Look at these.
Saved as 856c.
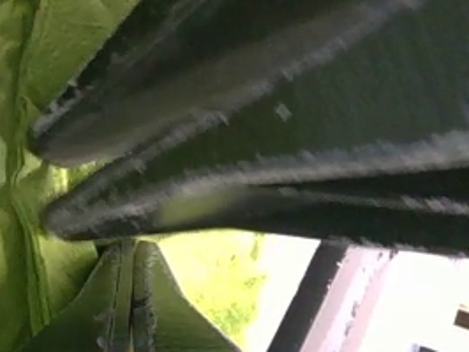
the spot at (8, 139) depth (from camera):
10.4 centimetres
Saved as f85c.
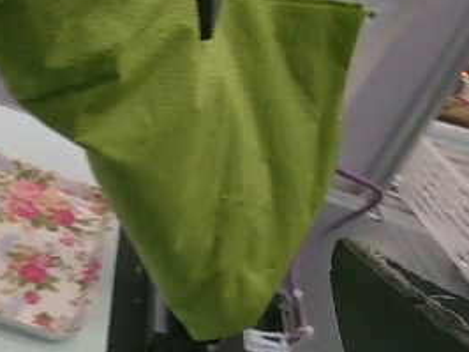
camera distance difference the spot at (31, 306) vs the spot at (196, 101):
39.0 centimetres
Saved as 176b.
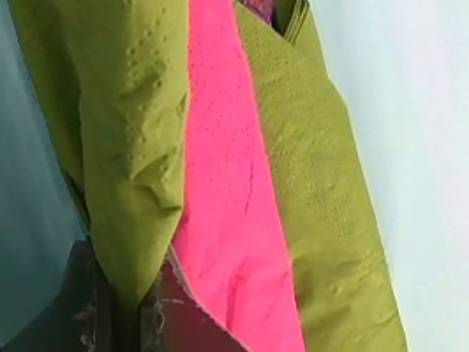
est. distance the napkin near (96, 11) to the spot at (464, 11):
24.5 centimetres
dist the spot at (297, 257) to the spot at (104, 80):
13.4 centimetres
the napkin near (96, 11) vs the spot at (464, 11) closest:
the napkin near (96, 11)
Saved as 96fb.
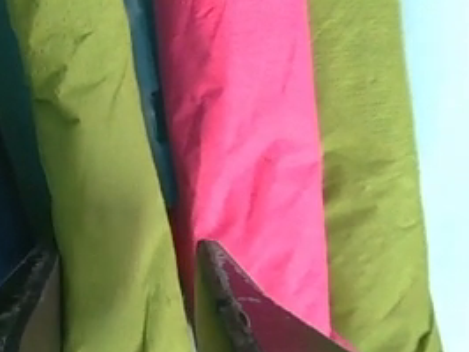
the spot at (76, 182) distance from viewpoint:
13.5 centimetres
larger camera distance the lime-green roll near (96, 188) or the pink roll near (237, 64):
the pink roll
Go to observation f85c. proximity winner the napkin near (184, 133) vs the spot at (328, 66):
the napkin near (184, 133)
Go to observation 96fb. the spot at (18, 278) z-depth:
11.4 centimetres
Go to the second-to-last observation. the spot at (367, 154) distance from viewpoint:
26.5 centimetres
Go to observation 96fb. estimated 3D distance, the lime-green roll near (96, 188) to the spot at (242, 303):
4.5 centimetres
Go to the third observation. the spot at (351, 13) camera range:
25.6 centimetres
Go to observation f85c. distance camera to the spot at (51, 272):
58.8 centimetres
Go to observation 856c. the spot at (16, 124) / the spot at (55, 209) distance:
1.5 centimetres
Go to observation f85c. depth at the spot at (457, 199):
90.4 centimetres
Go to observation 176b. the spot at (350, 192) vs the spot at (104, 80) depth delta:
12.8 centimetres
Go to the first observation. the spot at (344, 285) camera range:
37.1 centimetres
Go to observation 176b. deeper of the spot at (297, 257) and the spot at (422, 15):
the spot at (422, 15)
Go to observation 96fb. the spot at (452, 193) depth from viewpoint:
28.8 centimetres
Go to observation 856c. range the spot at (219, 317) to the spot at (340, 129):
11.2 centimetres
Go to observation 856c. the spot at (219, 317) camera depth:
17.3 centimetres
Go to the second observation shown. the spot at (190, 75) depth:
15.2 centimetres
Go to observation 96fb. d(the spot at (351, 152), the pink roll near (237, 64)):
5.6 centimetres
